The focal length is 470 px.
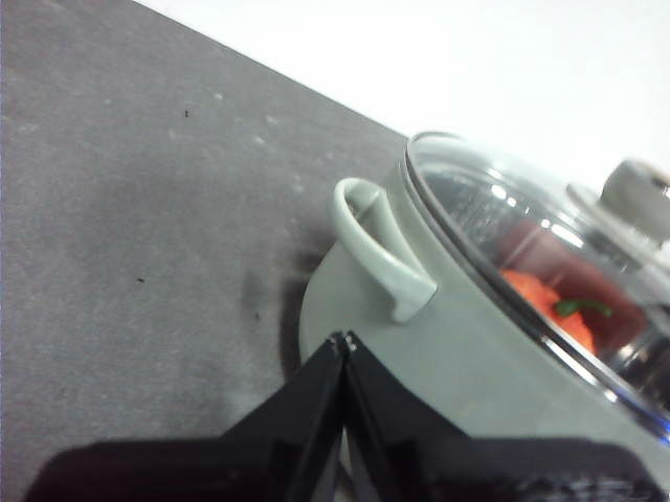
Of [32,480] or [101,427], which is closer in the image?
[32,480]

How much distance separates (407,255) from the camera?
0.668 ft

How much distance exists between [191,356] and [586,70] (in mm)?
798

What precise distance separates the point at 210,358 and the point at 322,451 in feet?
0.596

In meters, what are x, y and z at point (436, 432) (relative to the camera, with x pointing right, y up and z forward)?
(0.015, -0.030, 0.080)

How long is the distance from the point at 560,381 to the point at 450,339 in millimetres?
42

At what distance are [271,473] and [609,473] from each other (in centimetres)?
3.7

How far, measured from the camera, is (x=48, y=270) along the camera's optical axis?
250 mm

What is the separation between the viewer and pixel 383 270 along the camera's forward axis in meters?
0.190

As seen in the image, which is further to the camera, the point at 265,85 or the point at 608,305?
the point at 265,85

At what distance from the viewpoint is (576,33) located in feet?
2.436

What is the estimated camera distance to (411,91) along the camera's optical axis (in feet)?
2.523

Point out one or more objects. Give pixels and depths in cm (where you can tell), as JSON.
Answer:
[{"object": "pumpkin", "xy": [544, 305]}, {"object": "side handle", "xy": [379, 250], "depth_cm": 18.8}]

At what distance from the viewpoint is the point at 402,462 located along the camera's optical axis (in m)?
0.062

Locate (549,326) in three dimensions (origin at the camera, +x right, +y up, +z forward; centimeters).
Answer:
(7.5, -2.7, 17.3)

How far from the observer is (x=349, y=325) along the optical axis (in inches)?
9.24

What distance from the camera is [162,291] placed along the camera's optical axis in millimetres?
280

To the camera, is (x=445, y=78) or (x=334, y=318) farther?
(x=445, y=78)
